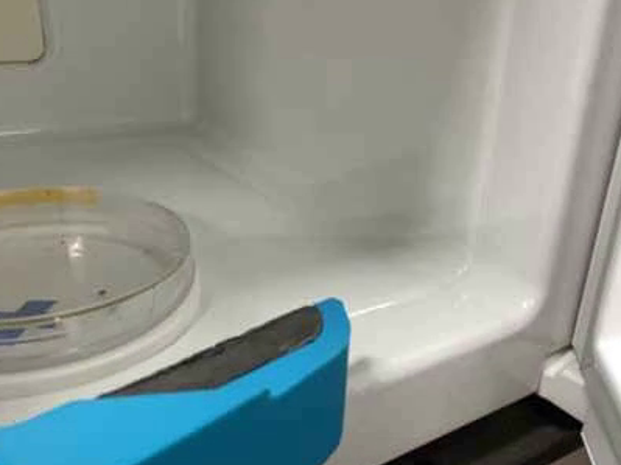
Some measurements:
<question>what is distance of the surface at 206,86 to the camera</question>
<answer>approximately 39.8 cm</answer>
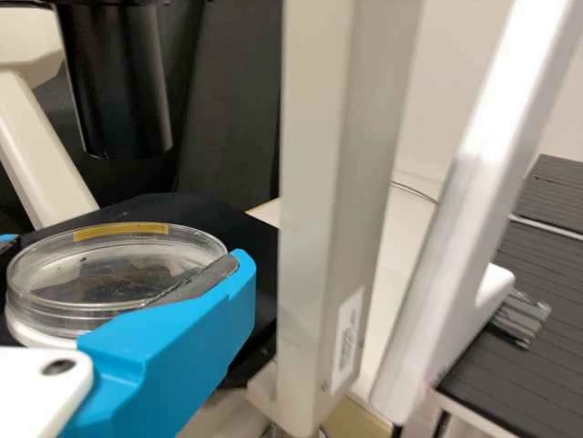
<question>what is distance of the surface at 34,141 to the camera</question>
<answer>approximately 30.0 cm</answer>
